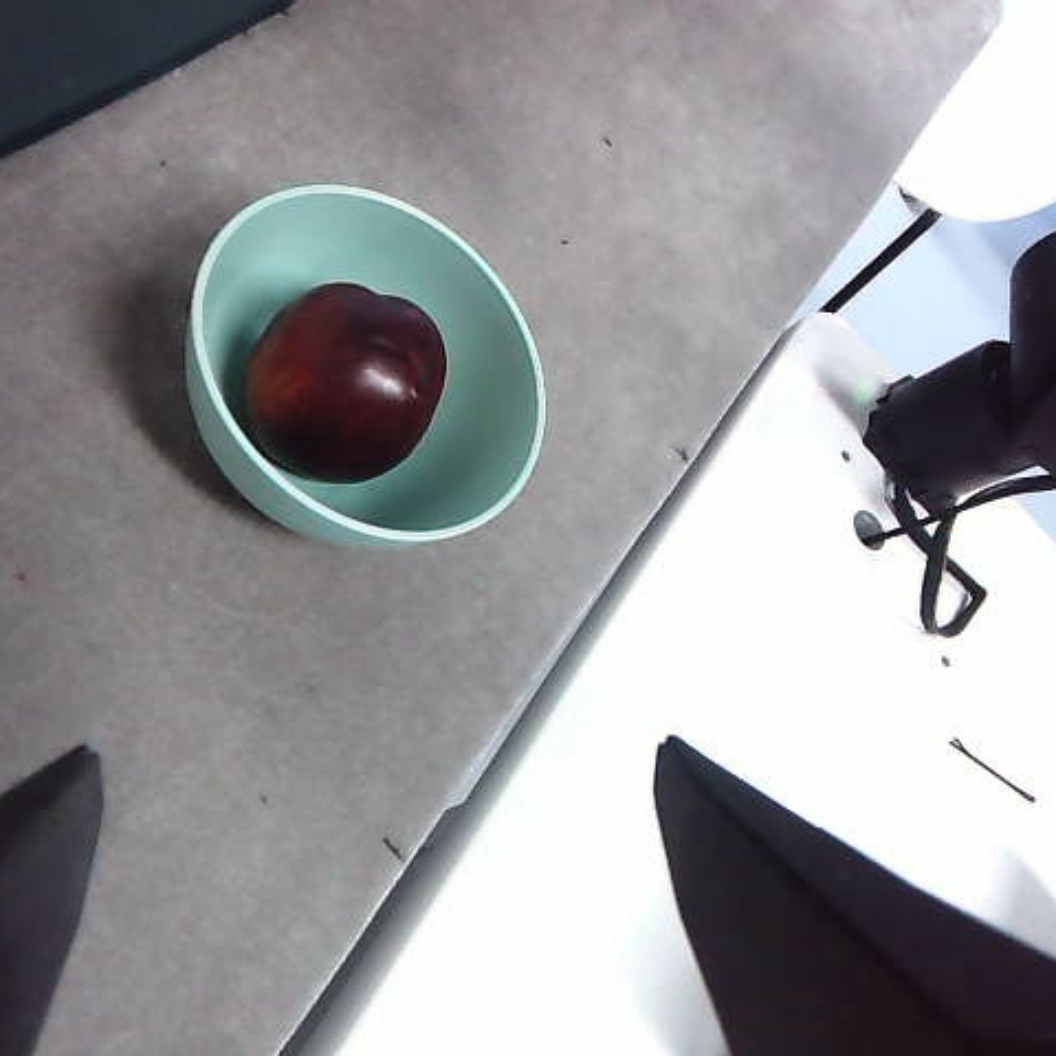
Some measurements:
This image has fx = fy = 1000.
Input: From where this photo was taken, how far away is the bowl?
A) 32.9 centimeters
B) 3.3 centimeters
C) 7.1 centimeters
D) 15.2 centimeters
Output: A
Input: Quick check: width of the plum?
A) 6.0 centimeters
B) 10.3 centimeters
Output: A
